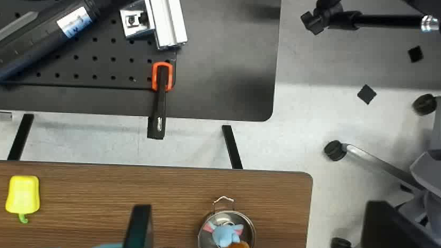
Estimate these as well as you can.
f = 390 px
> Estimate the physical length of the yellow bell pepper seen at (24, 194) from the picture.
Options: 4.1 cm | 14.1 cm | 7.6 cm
7.6 cm
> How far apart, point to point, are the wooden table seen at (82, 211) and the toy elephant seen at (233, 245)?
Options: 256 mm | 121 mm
256 mm
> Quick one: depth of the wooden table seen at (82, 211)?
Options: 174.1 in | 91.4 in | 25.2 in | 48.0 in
25.2 in
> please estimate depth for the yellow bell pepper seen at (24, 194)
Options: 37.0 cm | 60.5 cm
60.5 cm
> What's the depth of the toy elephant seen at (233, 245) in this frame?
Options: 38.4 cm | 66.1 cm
66.1 cm
